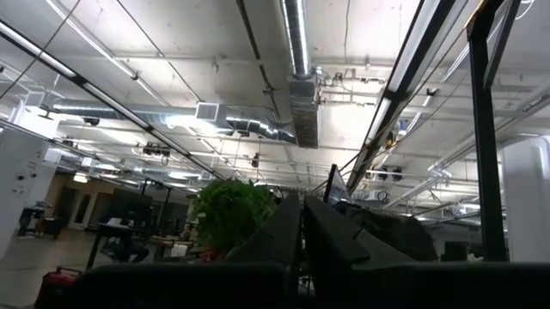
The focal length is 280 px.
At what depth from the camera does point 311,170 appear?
15.605ft

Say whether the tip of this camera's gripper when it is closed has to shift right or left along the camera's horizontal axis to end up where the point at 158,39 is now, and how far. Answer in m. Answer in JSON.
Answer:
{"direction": "left", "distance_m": 1.084}

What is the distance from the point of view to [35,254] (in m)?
3.837

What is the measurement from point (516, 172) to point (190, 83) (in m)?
3.552

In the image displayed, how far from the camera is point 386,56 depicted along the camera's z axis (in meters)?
2.250

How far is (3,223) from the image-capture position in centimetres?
354.1

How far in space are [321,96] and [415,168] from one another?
2181 millimetres

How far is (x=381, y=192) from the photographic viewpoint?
4.455 metres

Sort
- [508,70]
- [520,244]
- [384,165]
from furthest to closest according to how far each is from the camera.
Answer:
[384,165], [520,244], [508,70]

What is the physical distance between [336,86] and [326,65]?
0.871ft

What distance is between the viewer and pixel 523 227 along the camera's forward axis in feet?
8.780

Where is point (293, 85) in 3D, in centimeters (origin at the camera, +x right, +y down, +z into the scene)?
(13.9, -61.8, 239.5)

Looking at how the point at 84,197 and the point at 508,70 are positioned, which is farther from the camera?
the point at 84,197

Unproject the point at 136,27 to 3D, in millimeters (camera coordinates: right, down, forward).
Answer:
(-1228, -1126, 2398)

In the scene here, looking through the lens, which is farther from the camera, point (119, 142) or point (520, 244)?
point (119, 142)

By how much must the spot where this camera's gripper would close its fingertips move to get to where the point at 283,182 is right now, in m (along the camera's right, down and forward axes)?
(0.092, 0.423, 4.772)

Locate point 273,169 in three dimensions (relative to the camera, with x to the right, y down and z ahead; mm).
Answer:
(-62, 212, 4762)

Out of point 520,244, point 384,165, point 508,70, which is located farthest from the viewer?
point 384,165

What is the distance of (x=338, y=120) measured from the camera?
3214mm

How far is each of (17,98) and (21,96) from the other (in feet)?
0.209

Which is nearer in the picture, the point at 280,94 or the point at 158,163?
the point at 280,94

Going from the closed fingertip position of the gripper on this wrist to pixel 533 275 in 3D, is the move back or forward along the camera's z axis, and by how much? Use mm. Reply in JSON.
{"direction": "back", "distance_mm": 75}

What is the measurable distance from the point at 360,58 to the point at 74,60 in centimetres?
295.3

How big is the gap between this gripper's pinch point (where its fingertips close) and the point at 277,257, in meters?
0.052

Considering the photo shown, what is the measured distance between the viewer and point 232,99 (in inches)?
126.75

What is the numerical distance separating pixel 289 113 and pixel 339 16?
150.4cm

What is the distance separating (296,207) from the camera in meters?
0.091
